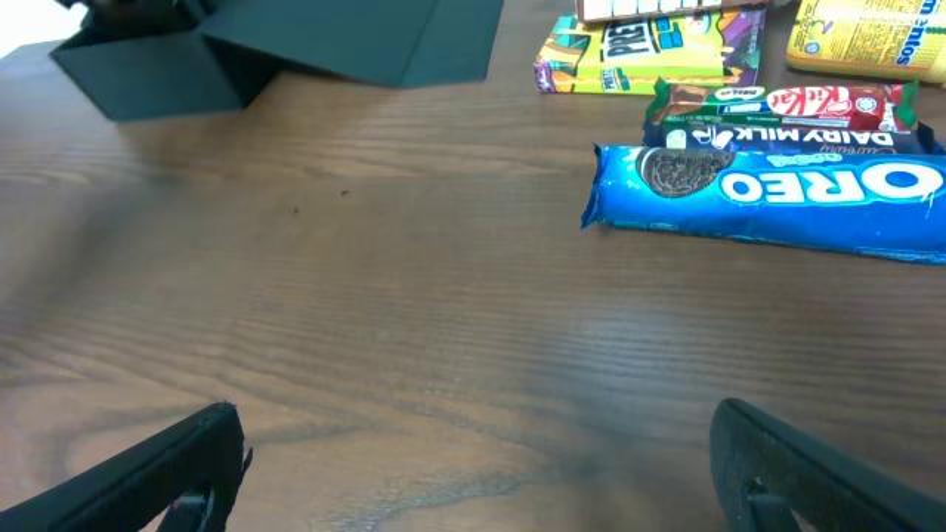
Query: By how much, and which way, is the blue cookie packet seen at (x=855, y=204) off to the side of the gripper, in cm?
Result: 17.2 right
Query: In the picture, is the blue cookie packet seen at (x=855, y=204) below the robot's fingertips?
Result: no
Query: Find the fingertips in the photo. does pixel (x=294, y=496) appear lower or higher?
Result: lower
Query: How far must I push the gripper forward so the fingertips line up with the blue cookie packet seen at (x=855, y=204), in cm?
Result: 13.3
